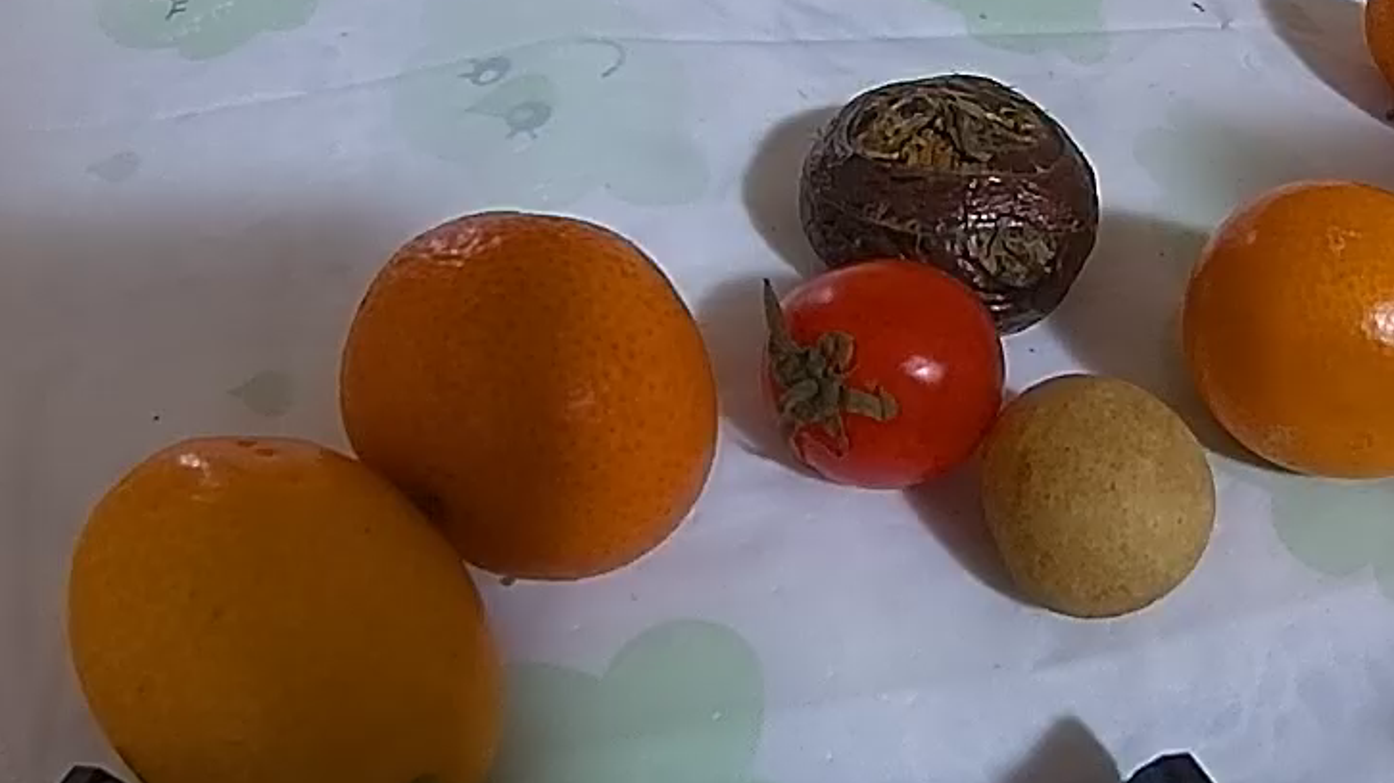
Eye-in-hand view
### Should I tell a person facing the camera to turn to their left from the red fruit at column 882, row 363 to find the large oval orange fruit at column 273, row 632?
No.

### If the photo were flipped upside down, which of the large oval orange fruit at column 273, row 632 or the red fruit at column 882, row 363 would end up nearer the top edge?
The large oval orange fruit.

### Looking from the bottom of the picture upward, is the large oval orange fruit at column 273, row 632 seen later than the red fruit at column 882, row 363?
No.

